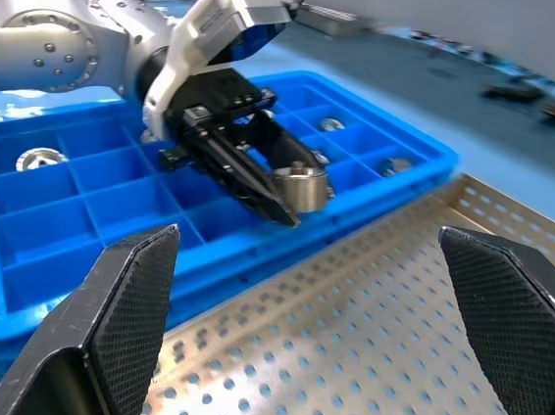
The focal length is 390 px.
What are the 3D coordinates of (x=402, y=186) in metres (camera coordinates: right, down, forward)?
(0.091, -0.015, 0.285)

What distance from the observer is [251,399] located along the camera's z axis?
0.674 feet

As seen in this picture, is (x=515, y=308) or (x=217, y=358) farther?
(x=217, y=358)

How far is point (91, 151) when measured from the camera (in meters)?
0.316

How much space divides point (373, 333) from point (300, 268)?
0.062m

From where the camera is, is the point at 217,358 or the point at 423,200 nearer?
the point at 217,358

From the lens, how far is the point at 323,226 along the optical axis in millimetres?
257

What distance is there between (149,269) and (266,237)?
0.150 m

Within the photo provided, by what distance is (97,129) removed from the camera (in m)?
0.311

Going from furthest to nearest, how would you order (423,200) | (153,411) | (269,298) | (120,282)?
(423,200)
(269,298)
(153,411)
(120,282)

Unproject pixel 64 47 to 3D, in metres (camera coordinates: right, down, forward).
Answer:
(-0.124, -0.093, 0.215)

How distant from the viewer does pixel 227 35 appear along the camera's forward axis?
0.638 feet

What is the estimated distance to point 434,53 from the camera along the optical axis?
2.621ft

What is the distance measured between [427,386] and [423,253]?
110 millimetres

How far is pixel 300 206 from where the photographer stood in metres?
0.201

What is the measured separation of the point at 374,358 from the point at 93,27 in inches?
10.16

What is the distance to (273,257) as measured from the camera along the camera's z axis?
0.238 m

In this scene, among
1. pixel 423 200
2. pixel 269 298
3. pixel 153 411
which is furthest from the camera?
pixel 423 200

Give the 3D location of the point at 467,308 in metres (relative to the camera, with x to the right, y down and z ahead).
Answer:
(0.045, 0.024, 0.094)

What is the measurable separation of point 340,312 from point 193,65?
182mm

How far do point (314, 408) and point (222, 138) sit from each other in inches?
6.15

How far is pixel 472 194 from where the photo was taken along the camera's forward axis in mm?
344

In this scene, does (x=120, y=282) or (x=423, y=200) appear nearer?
(x=120, y=282)
